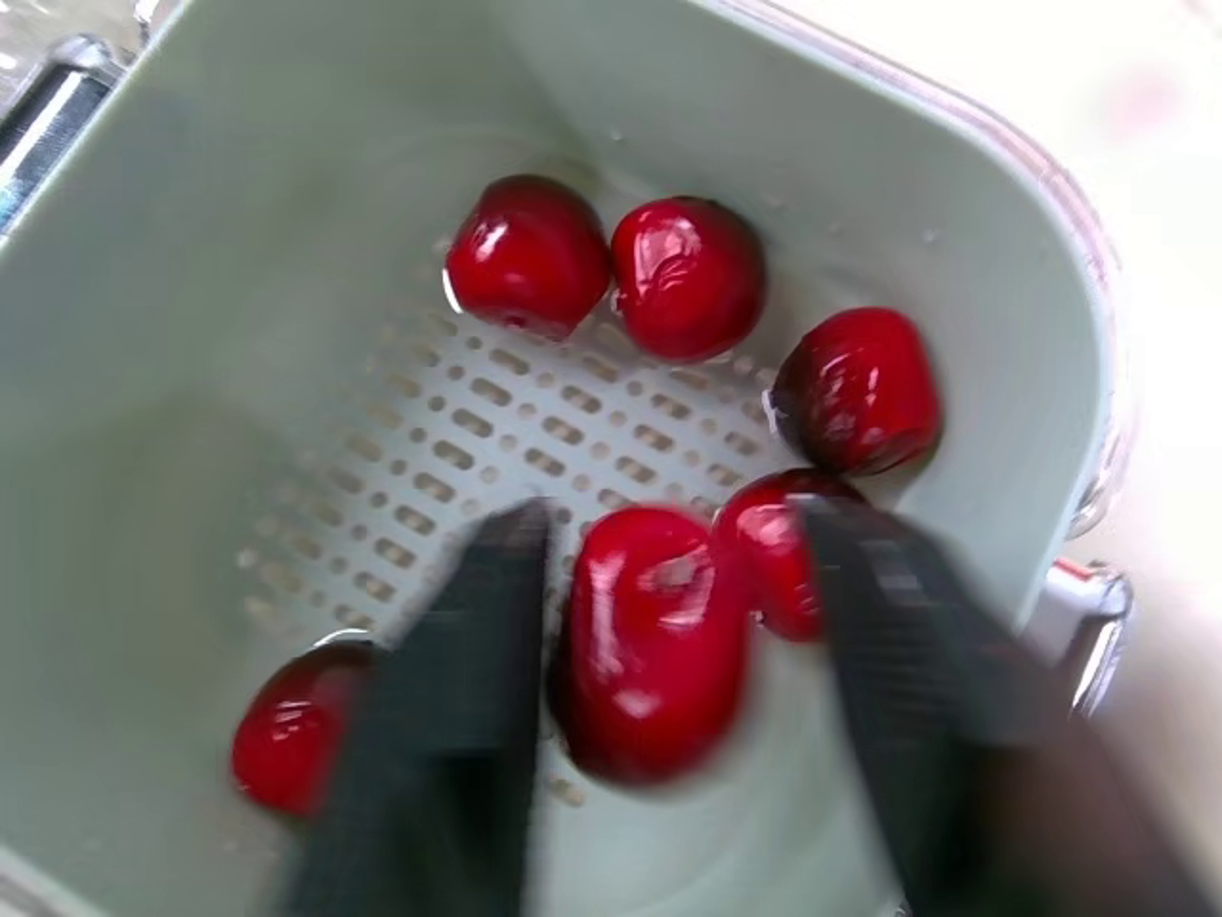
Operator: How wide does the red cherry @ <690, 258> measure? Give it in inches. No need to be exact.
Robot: 1
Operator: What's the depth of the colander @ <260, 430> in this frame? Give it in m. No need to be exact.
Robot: 0.16
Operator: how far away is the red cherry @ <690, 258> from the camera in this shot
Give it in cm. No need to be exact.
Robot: 14
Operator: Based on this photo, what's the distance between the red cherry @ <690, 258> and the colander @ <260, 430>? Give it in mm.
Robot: 99
